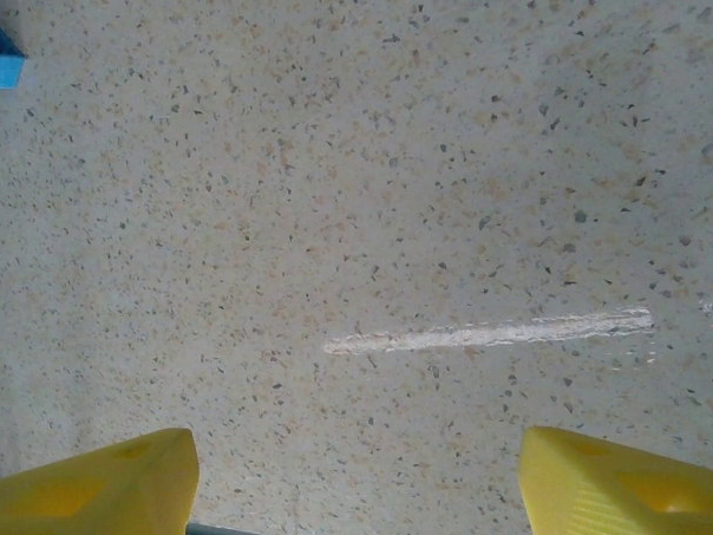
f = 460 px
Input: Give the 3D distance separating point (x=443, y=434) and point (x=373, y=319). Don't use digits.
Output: six centimetres
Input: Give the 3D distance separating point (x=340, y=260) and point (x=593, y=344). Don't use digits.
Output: nine centimetres
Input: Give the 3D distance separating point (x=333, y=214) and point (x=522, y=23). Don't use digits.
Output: nine centimetres
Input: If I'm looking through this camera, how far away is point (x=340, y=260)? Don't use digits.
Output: eighteen centimetres
